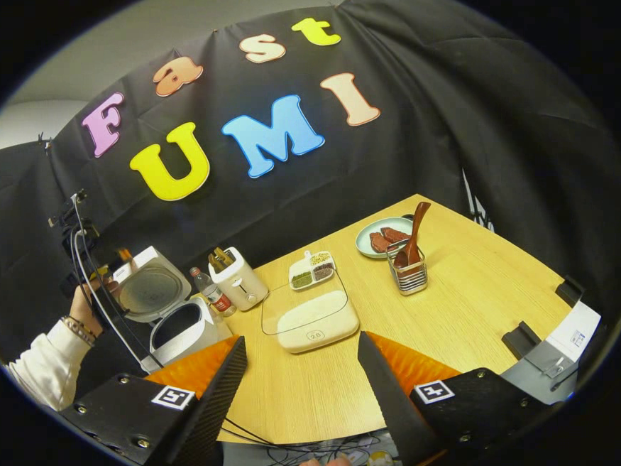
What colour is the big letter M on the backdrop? The letter M is blue.
Camera distance of the pale green plate at (364, 244)? It's about 0.744 m away.
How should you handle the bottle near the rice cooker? Grip it gently and keep it upright.
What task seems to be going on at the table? Preparing or serving food.
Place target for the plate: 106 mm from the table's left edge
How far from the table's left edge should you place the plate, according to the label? You should place it 106 mm from the table's left edge.
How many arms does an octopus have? An octopus has eight arms.
The spot at (258, 216) and the light wooden bench at (480, 295): which one is nearer to the camera? The light wooden bench at (480, 295) is in front.
